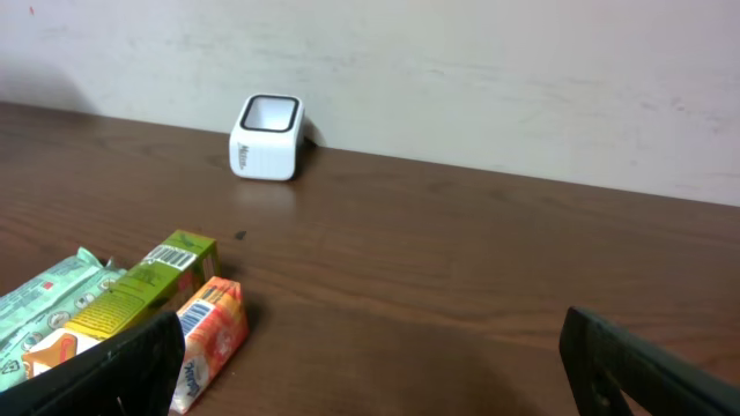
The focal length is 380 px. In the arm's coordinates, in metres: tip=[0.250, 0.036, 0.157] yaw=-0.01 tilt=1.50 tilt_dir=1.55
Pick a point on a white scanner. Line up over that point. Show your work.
White scanner: at (266, 139)
Spot straight below the gripper: below the image
Error right in the image ≈ -0.126 m
Error up in the image ≈ 0.400 m
Image right, in the arm's axes = (cos(yaw), sin(yaw)) = (cos(-0.01), sin(-0.01)) = (1.000, -0.010)
Image up, in the arm's axes = (-sin(yaw), cos(yaw)) = (0.010, 1.000)
Move = error right · image right + error up · image up = -0.126 · (1.000, -0.010) + 0.400 · (0.010, 1.000) = (-0.122, 0.401) m
New position = tip + move = (0.250, 0.036) + (-0.122, 0.401) = (0.128, 0.437) m
Length of the move = √((-0.122)² + 0.401²) = 0.419 m
Lined up before the move (within 0.02 m)? 0.419 ≥ 0.02, so no
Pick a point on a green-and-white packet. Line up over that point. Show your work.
Green-and-white packet: at (52, 296)
Spot straight below the gripper: below the image
Error right in the image ≈ -0.218 m
Error up in the image ≈ 0.135 m
Image right, in the arm's axes = (cos(yaw), sin(yaw)) = (cos(-0.01), sin(-0.01)) = (1.000, -0.010)
Image up, in the arm's axes = (-sin(yaw), cos(yaw)) = (0.010, 1.000)
Move = error right · image right + error up · image up = -0.218 · (1.000, -0.010) + 0.135 · (0.010, 1.000) = (-0.217, 0.137) m
New position = tip + move = (0.250, 0.036) + (-0.217, 0.137) = (0.033, 0.173) m
Length of the move = √((-0.217)² + 0.137²) = 0.257 m
Lined up before the move (within 0.02 m)? 0.257 ≥ 0.02, so no
